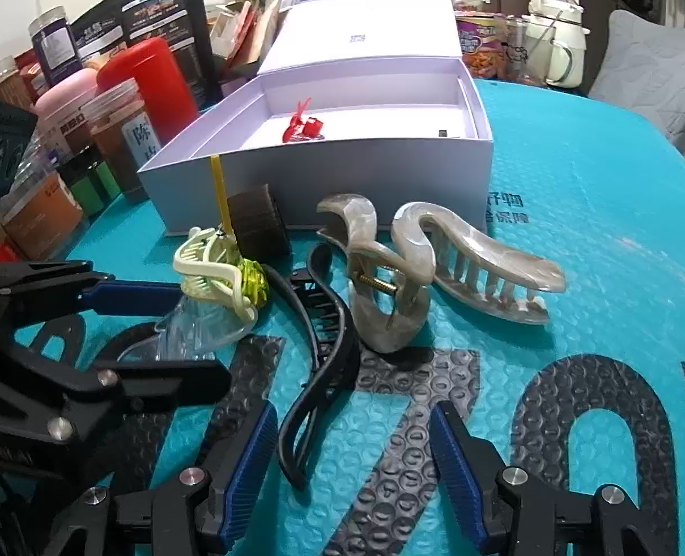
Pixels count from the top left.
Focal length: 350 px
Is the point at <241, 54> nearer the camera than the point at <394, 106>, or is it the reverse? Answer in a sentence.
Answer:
The nearer one is the point at <394, 106>.
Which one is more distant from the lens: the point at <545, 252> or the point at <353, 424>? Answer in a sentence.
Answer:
I'd go with the point at <545, 252>.
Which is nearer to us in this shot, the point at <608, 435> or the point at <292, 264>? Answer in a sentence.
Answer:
It looks like the point at <608, 435> is nearer.
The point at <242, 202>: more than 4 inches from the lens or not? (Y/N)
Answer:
Y
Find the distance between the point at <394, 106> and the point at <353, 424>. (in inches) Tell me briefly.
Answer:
Approximately 13 inches.
